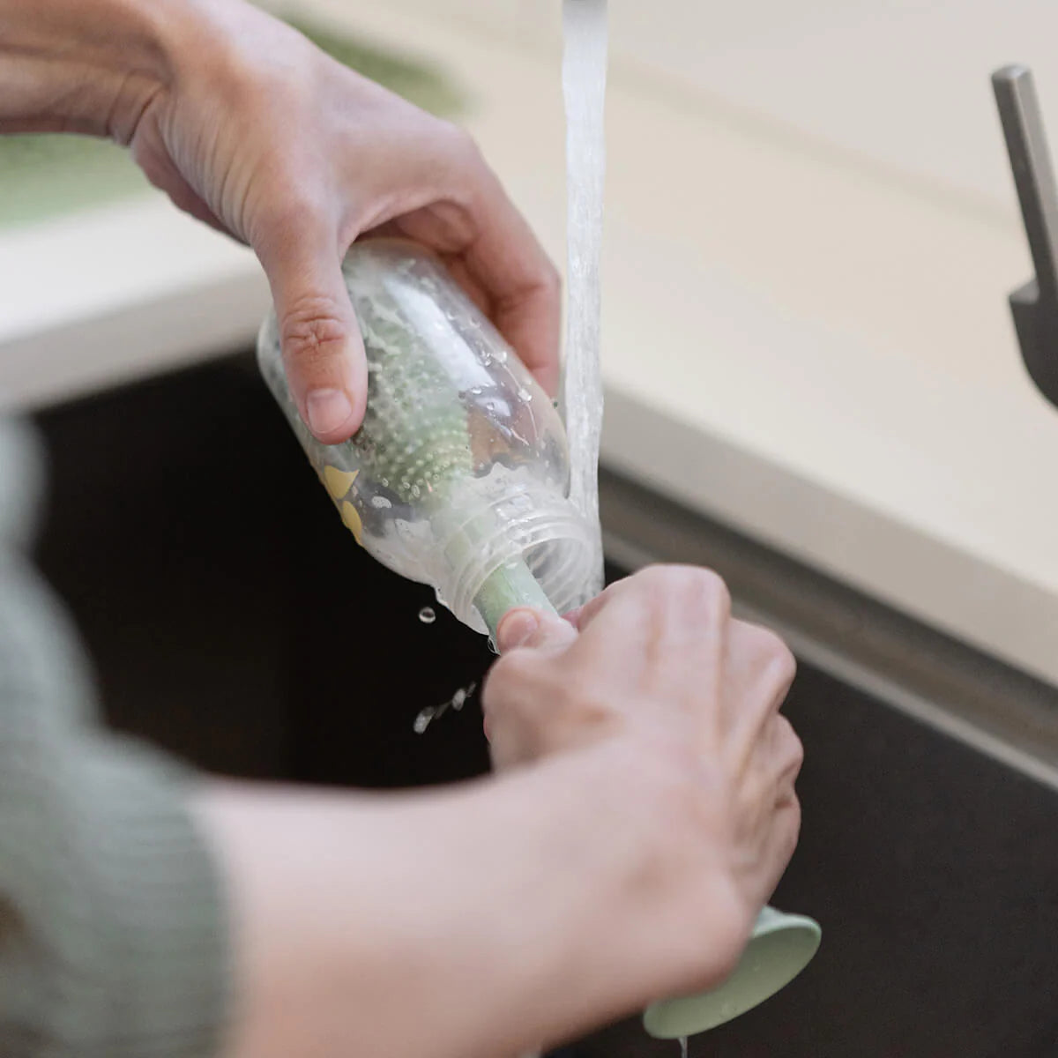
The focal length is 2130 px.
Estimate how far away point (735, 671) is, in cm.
49.9
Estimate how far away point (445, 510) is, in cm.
58.2
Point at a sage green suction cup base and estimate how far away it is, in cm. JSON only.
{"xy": [747, 979], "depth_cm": 51.6}
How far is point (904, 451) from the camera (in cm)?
69.5
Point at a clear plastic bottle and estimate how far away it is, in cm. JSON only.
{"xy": [448, 445], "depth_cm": 59.3}
